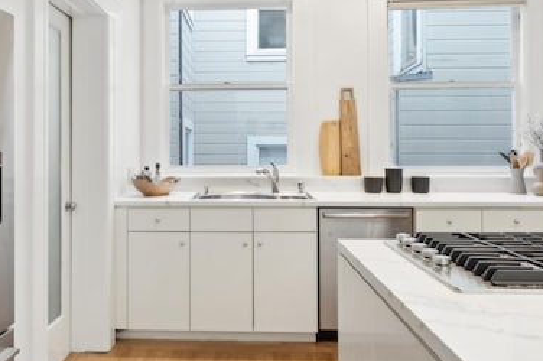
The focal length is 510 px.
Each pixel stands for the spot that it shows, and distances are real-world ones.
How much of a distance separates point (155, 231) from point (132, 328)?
24.3 inches

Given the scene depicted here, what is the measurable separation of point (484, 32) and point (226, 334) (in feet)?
9.38

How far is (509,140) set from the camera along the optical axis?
387 centimetres

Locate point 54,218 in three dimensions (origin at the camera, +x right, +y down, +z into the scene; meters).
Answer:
(-1.20, 0.21, 2.82)

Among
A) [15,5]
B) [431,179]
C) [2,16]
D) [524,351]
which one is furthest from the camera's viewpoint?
[431,179]

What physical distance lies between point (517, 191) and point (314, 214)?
1510mm

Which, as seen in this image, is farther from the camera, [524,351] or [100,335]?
[100,335]

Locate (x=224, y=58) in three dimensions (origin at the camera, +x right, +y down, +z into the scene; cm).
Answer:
(-36, -92, 383)

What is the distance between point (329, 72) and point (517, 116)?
144 cm

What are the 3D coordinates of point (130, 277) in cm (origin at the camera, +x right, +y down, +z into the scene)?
(-87, 60, 319)

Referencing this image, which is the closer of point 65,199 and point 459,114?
point 65,199

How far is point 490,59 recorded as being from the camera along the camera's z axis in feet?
12.6

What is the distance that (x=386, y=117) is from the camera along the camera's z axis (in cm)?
379

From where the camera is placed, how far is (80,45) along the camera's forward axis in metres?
2.95

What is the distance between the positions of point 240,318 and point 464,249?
2.21 meters

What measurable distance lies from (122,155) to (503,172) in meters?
2.72

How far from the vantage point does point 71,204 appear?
9.66ft

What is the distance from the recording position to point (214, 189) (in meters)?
3.76

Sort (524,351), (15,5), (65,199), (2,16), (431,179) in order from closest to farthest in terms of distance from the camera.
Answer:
(524,351) → (2,16) → (15,5) → (65,199) → (431,179)

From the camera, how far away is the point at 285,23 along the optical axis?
3.83m

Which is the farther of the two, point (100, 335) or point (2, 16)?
point (100, 335)

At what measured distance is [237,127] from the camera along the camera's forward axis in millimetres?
3864

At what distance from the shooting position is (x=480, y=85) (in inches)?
151
